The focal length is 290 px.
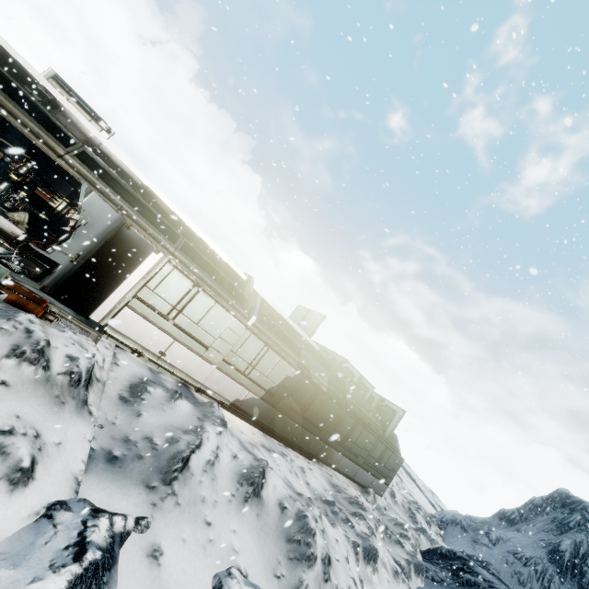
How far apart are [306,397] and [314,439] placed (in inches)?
93.8

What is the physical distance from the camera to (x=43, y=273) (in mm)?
7535

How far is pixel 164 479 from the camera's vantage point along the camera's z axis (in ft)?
18.2

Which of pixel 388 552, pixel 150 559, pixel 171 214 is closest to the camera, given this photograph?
pixel 150 559

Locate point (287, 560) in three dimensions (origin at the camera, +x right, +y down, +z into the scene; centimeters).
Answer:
(-15, 574, 634)

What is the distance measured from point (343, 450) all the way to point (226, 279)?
10.6m

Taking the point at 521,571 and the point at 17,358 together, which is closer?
the point at 17,358

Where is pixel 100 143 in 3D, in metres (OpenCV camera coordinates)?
(-6.52, -5.10, 9.91)

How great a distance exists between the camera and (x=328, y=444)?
14.3m

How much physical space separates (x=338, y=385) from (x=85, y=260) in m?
12.2

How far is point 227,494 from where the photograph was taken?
6.52 m

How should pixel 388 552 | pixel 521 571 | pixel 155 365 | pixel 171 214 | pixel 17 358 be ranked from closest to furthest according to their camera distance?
1. pixel 17 358
2. pixel 155 365
3. pixel 171 214
4. pixel 388 552
5. pixel 521 571

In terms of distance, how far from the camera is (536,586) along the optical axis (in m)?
21.1

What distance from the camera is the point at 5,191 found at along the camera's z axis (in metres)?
11.8

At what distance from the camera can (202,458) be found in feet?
21.6

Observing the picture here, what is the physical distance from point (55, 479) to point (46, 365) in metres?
1.88

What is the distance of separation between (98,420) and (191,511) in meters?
2.54

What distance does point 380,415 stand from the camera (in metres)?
18.5

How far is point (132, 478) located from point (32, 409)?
6.57ft

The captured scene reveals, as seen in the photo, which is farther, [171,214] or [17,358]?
[171,214]

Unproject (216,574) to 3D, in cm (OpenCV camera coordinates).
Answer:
(-131, 472, 496)

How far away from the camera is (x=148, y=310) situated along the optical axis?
29.4 ft
